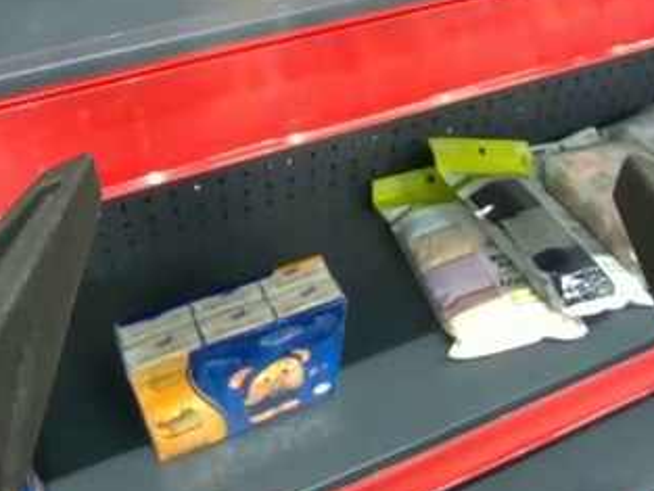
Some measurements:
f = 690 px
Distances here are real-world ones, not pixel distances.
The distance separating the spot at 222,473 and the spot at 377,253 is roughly 27.7 cm.
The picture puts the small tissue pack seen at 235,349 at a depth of 49.8 cm.
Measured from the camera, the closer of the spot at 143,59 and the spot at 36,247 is the spot at 36,247.
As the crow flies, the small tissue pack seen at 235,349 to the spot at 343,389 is 16.0 cm.
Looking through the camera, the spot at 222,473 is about 57.7 cm away.
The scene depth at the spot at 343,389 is 62.5 cm.
